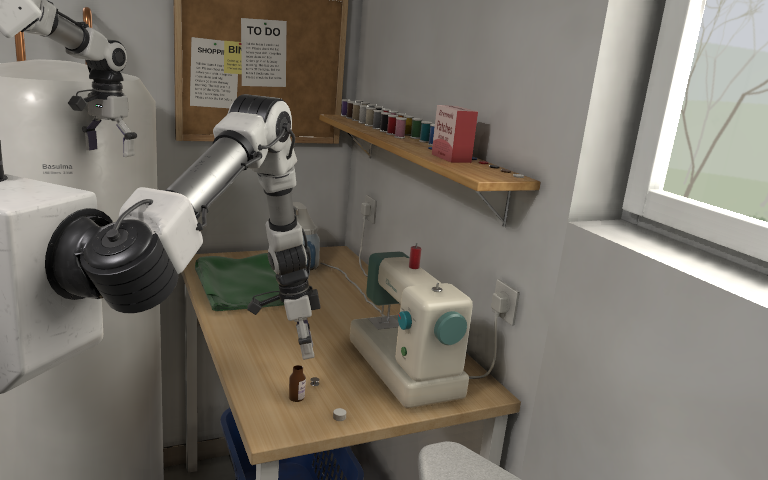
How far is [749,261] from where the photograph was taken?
1.056 m

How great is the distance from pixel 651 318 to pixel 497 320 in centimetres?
46.5

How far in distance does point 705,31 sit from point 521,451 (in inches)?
174.72

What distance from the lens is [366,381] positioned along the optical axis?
4.744 feet

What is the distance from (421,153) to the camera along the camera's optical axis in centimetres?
152.9

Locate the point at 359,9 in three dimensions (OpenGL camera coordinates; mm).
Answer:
(-84, 792, -2140)

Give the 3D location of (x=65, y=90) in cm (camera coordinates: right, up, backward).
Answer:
(-73.7, 34.6, -144.2)

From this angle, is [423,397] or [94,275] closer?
[94,275]

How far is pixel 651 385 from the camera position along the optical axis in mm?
1082

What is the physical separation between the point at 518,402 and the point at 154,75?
1.447 metres

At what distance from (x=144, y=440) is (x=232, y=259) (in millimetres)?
605

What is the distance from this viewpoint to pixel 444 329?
1.284m

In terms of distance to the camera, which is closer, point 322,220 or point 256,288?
point 256,288

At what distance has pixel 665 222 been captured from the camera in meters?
1.166

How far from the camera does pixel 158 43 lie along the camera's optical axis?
191.8cm

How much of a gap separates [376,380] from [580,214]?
59.5cm

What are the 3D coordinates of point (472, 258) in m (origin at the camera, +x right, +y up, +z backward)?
(0.225, -0.047, -1.583)

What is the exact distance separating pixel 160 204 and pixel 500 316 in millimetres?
871

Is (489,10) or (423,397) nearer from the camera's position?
(423,397)

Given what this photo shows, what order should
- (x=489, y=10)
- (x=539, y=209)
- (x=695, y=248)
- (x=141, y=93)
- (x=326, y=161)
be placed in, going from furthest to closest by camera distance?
(x=326, y=161) → (x=141, y=93) → (x=489, y=10) → (x=539, y=209) → (x=695, y=248)

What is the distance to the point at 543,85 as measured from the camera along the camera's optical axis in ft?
4.275

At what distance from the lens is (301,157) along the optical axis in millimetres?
2221

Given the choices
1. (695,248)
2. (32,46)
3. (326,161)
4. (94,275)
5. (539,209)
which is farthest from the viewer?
(326,161)
